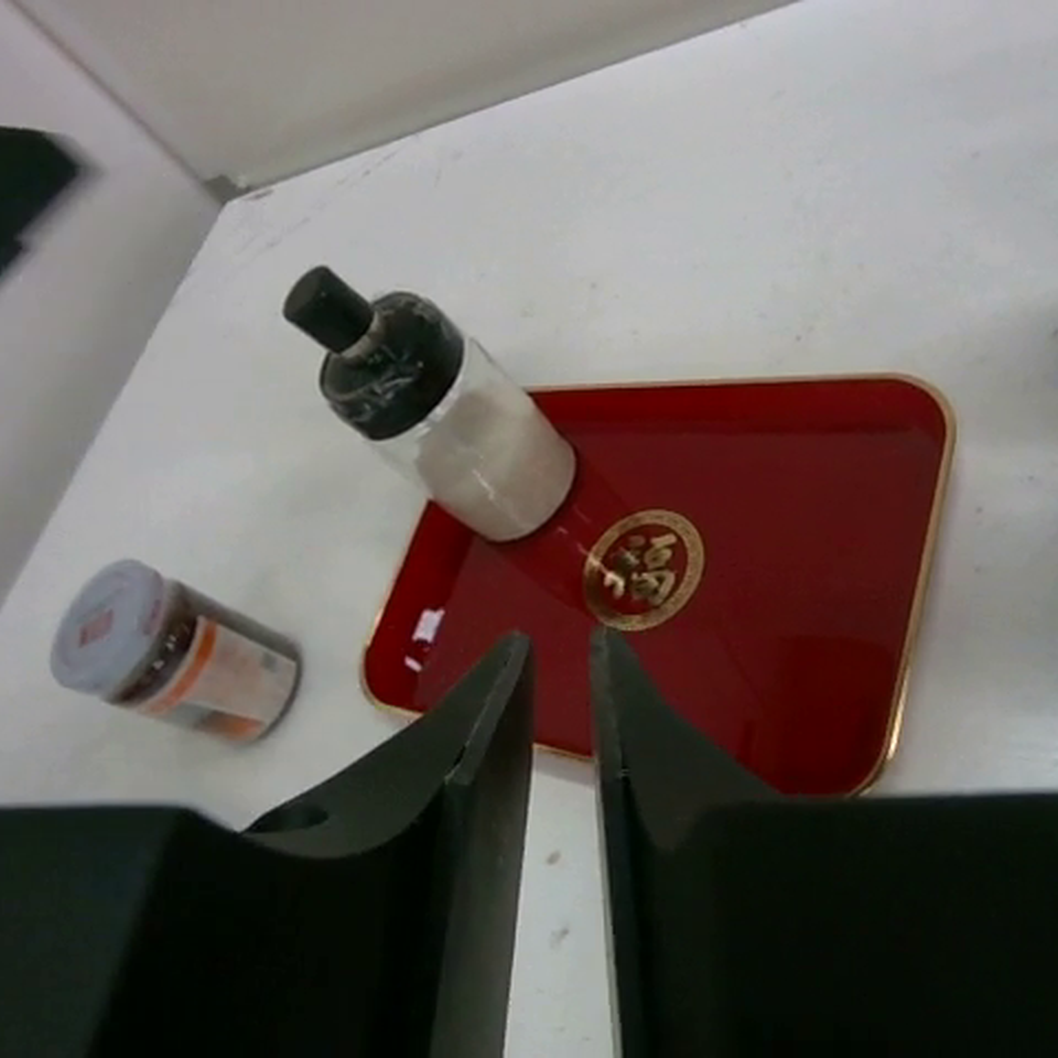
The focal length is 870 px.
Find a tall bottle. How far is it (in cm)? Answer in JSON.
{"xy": [417, 386], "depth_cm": 32.7}
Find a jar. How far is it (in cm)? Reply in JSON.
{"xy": [148, 644], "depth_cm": 37.1}
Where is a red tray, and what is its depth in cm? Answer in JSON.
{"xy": [746, 523], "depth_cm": 34.9}
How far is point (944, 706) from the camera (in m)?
0.280
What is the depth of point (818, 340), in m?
0.377
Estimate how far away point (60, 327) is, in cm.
74.0
